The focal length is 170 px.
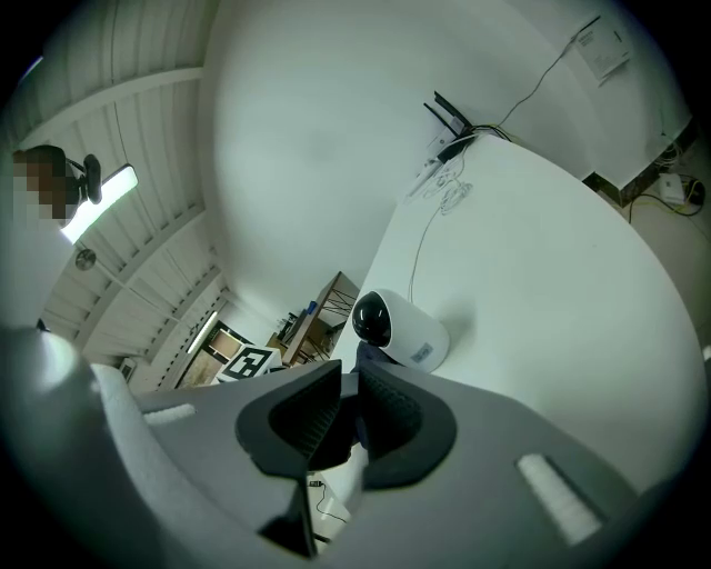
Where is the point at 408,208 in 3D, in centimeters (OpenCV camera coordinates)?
(24.7, -31.9, 69.9)

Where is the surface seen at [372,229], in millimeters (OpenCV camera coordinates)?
(147, -373, 1215)

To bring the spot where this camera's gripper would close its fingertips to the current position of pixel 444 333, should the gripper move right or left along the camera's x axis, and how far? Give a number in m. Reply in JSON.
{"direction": "right", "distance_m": 0.114}

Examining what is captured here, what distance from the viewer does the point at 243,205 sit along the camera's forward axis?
146.4 centimetres

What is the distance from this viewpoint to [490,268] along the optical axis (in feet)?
0.591

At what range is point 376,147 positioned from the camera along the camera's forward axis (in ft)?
2.609

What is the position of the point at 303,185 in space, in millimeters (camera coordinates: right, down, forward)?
(-360, -696, 1119)

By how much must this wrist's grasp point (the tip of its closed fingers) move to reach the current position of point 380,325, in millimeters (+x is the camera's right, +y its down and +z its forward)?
(34, -8, 56)

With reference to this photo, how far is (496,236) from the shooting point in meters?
0.195

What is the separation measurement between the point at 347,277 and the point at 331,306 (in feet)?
2.122

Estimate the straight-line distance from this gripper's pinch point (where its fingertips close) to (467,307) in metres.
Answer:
0.169

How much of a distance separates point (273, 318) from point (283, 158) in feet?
12.659

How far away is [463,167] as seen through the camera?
0.410m

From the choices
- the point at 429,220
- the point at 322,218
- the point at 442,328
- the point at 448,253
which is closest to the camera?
the point at 442,328

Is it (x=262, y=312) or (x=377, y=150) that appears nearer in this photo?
(x=377, y=150)

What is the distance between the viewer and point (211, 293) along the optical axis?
3491 mm

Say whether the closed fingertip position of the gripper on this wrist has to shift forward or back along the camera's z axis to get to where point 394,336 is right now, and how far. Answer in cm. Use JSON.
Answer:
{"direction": "forward", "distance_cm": 5.4}

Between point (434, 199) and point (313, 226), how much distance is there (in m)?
1.103

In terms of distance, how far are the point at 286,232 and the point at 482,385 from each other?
1732 millimetres

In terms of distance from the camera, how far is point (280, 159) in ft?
3.307

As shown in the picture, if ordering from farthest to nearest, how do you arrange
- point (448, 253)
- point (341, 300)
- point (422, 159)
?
point (341, 300) → point (422, 159) → point (448, 253)

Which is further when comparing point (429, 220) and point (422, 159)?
point (422, 159)

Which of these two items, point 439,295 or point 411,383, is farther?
point 439,295

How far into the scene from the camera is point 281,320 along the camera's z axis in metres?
3.863

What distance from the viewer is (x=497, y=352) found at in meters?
0.121

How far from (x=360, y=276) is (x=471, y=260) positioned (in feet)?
4.712

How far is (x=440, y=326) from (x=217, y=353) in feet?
18.205
